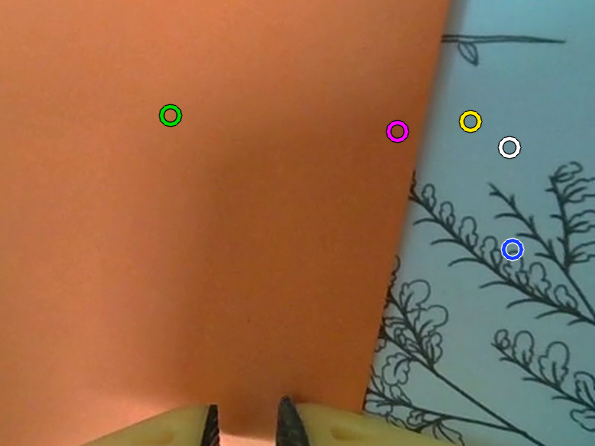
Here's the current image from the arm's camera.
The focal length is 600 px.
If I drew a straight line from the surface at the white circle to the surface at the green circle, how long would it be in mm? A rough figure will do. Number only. 44
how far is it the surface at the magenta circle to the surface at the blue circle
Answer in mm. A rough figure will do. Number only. 19
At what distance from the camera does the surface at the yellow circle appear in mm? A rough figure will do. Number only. 67
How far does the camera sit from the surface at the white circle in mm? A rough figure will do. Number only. 66
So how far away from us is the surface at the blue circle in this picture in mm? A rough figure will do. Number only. 70
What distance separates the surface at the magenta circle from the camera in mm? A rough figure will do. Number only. 71
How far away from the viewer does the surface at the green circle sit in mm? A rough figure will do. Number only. 82
